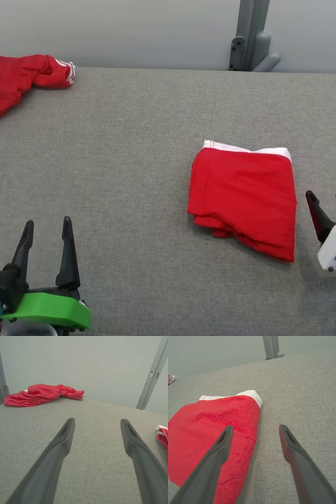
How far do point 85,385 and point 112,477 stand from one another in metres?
0.65

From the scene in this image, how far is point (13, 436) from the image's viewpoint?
27.0 cm

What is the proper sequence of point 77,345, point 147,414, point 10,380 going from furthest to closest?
point 10,380 → point 77,345 → point 147,414

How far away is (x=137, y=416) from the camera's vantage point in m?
0.40

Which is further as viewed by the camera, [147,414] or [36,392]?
[147,414]

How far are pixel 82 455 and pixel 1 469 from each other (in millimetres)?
145

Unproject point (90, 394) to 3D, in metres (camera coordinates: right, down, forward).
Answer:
(0.046, -0.179, 0.789)

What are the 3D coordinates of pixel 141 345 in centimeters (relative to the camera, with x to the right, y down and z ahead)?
(32.3, -42.0, 59.0)

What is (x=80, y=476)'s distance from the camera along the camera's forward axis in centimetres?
20.7

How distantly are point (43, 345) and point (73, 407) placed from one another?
530 mm

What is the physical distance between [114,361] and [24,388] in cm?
65.3

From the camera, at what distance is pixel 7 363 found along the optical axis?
76.8cm

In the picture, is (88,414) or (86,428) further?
(88,414)

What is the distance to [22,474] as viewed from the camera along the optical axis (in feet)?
0.66

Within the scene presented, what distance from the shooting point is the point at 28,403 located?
0.38 metres

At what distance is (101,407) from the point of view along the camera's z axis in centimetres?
43.2

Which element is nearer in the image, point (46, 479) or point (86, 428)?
point (46, 479)

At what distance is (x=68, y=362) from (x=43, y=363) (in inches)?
6.45

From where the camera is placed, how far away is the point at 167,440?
0.24 meters

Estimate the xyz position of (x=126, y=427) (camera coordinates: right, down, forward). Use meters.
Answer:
(0.035, 0.006, 0.091)

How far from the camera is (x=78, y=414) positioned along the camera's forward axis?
36.5 centimetres

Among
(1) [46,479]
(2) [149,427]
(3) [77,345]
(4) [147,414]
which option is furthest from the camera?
(3) [77,345]

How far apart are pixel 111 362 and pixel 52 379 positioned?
1.321 feet
